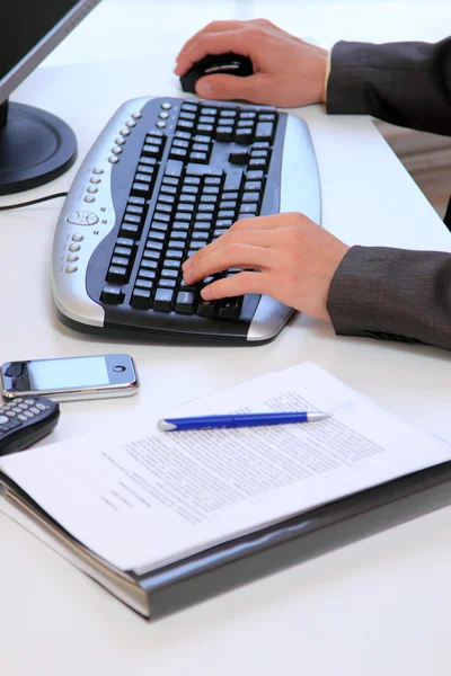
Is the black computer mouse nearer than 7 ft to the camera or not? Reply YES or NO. YES.
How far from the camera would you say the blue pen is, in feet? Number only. 3.5
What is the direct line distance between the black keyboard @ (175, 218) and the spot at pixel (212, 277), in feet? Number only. 0.3
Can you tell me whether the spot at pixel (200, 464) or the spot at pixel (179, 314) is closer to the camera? spot at pixel (200, 464)
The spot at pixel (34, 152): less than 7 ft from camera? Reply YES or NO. YES.
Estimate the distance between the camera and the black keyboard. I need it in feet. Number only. 4.3
